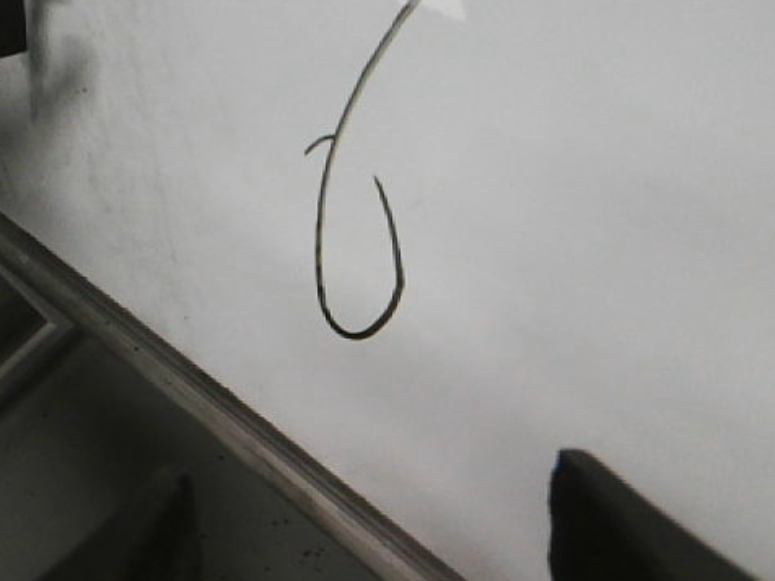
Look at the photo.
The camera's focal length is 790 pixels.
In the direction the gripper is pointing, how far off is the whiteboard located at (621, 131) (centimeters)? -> 9.0 cm
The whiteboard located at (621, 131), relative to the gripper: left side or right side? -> right
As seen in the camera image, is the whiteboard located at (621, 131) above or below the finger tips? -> above
